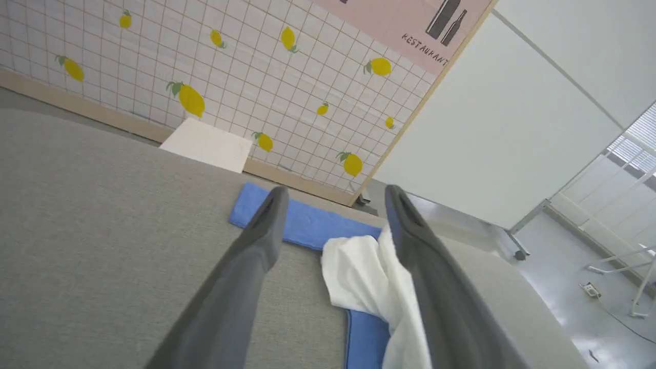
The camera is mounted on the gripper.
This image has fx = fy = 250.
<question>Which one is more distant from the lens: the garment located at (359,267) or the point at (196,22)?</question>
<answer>point at (196,22)</answer>
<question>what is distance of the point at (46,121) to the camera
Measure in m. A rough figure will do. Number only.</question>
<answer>0.32</answer>
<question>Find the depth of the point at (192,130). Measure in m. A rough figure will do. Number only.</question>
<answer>0.80</answer>
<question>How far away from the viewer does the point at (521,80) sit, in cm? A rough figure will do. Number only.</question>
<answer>105</answer>
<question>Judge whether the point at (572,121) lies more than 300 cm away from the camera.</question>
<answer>no</answer>
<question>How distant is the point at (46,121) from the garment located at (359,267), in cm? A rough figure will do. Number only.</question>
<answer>47</answer>
